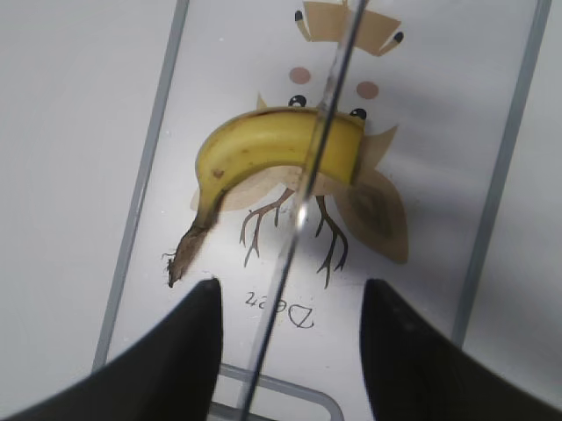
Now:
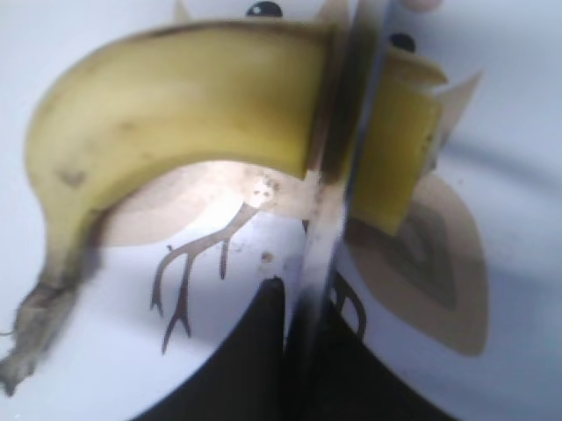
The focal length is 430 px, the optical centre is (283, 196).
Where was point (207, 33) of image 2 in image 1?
[278, 113]
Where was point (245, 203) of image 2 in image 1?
[287, 188]
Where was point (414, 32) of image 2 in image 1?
[366, 107]
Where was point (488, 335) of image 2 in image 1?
[408, 252]
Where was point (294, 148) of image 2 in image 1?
[313, 159]
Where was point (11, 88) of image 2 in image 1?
[177, 135]
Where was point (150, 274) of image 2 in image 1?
[240, 224]
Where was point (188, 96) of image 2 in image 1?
[270, 138]
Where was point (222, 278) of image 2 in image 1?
[276, 226]
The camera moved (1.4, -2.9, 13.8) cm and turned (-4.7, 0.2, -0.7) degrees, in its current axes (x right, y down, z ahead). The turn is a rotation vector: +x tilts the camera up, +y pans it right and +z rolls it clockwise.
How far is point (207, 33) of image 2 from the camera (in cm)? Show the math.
Same point in image 1: (278, 113)
Lens distortion: small
Without the rotation = (278, 113) rotated by (4.7, -0.2, 0.7) degrees = (278, 76)
Disparity in x = 278 - 207 = 71 px
Pixels from centre = 278 - 283 = -5 px
Depth = (focal length * move right - pixels from centre * move ahead) / disparity = (430 * 1.4 - (-5) * 13.8) / 71 = (602 - (-69)) / 71 = 671 / 71 = 9.5 cm
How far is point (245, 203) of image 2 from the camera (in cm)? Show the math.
Same point in image 1: (287, 188)
Lens distortion: small
Without the rotation = (287, 188) rotated by (4.7, -0.2, 0.7) degrees = (286, 153)
Disparity in y = 153 - 203 = -50 px
Pixels from centre = 153 - 196 = -43 px
Depth = (focal length * move down - pixels from centre * move ahead) / disparity = (430 * (-2.9) - (-43) * 13.8) / (-50) = (-1247 - (-593.4)) / (-50) = -653.6 / (-50) = 13.1 cm
